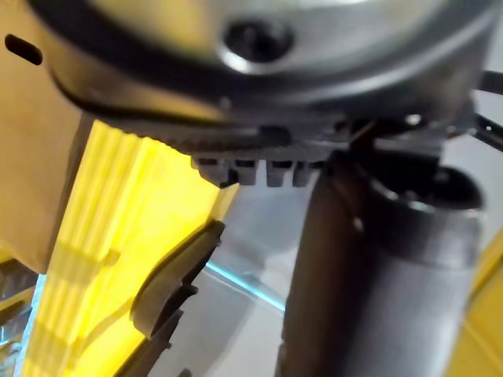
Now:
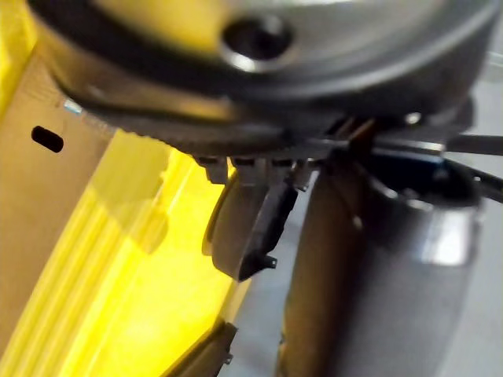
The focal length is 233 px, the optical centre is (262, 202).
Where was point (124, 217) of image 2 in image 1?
hidden
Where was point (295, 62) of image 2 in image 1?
moved
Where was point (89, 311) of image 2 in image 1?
[115, 199]
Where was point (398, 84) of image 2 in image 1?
on the gripper
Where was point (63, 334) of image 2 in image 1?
[97, 215]
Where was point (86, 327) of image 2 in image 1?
[114, 210]
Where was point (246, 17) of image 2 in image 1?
moved
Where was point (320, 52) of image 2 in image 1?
moved
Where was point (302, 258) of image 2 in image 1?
on the gripper
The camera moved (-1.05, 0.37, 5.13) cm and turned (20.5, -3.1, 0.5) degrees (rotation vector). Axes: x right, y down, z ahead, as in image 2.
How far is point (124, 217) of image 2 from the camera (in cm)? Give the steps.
Same point in image 1: hidden, so can't triangulate
Depth: about 13.3 cm
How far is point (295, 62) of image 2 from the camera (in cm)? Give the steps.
Same point in image 1: it moved, so can't triangulate
Depth: about 4.2 cm
